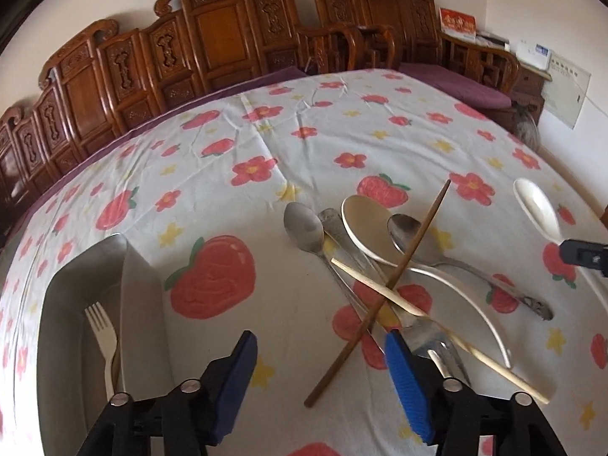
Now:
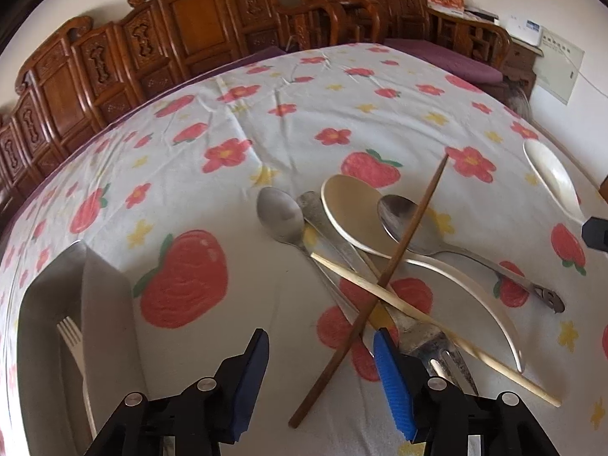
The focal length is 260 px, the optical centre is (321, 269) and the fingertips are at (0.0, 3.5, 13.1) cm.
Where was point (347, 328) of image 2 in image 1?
[358, 323]
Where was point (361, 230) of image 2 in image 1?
[373, 242]
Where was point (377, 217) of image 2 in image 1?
[386, 232]
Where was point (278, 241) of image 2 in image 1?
[301, 249]
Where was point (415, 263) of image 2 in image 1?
[418, 271]
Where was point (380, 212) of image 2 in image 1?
[389, 228]
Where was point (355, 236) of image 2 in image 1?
[367, 246]
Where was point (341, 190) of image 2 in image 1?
[357, 208]
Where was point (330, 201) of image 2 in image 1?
[348, 217]
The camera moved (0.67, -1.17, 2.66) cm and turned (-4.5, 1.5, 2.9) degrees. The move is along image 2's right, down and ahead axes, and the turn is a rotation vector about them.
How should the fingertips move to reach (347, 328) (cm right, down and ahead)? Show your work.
In image 1: (358, 323)
Lens distortion: small
Corrected for the turn = (358, 323) rotated by (4.5, -1.5, -2.9) degrees = (353, 300)
Shift in y = 300 - 328 = -28 px
Pixels from centre = 300 - 269 = 31 px
Depth = (focal length × move down - pixels from centre × move ahead) / shift = (260 × (-1.17) - 31 × 2.66) / (-28) = (-304.2 - 82.46) / (-28) = -386.66 / (-28) = 13.8 cm
Right of the camera = (x - centre x) × depth / focal length = (347 - 321) × 13.8 / 260 = 1.4 cm
Down from the camera = (y - centre y) × depth / focal length = (328 - 269) × 13.8 / 260 = 3.1 cm
From the fingertips = (right, down, depth) - fingertips = (1.4, 3.1, 13.8) - (0.0, 3.5, 13.1) = (1.4, -0.4, 0.7) cm
Between the fingers? maybe
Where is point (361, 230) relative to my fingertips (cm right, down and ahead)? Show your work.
In image 1: (373, 242)
Lens distortion: small
Corrected for the turn = (373, 242) rotated by (4.5, -1.5, -2.9) degrees = (365, 219)
Shift in y = 219 - 230 = -11 px
Pixels from centre = 219 - 269 = -50 px
Depth = (focal length × move down - pixels from centre × move ahead) / shift = (260 × (-1.17) - (-50) × 2.66) / (-11) = (-304.2 - (-133)) / (-11) = -171.2 / (-11) = 15.6 cm
Right of the camera = (x - centre x) × depth / focal length = (361 - 321) × 15.6 / 260 = 2.4 cm
Down from the camera = (y - centre y) × depth / focal length = (230 - 269) × 15.6 / 260 = -2.3 cm
From the fingertips = (right, down, depth) - fingertips = (2.4, -2.3, 15.6) - (0.0, 3.5, 13.1) = (2.4, -5.8, 2.5) cm
Between the fingers? no
